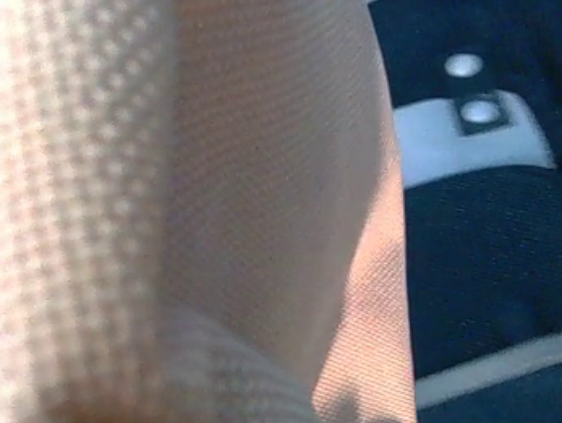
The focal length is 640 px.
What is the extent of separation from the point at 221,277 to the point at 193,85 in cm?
1.9

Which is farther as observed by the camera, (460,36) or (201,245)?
(460,36)

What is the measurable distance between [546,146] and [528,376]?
0.122m

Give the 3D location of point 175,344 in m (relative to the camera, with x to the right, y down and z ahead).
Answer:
(-0.008, 0.010, 0.049)

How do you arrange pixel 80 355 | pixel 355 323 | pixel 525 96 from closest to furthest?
pixel 80 355, pixel 355 323, pixel 525 96

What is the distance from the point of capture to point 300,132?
0.265 feet

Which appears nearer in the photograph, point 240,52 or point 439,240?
point 240,52

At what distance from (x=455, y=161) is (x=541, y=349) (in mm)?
110

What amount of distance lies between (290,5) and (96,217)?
4.2 centimetres

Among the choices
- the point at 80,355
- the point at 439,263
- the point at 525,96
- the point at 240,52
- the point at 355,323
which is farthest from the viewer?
the point at 525,96

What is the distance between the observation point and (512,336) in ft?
0.777

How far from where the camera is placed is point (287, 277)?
8.0 cm

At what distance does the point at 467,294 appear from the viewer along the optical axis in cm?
25.5

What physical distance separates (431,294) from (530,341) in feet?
0.142

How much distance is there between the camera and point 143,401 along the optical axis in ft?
0.148

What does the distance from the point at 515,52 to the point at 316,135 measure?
292mm

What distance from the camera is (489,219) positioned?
27.1 cm

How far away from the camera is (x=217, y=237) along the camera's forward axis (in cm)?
6.3

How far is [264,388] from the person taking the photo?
56 mm

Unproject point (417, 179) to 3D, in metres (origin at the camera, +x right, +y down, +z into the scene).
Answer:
(0.065, -0.015, 0.311)

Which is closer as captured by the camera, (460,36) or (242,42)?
(242,42)

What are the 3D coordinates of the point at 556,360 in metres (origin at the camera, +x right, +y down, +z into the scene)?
(0.096, 0.052, 0.225)

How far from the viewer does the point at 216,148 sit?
0.062m
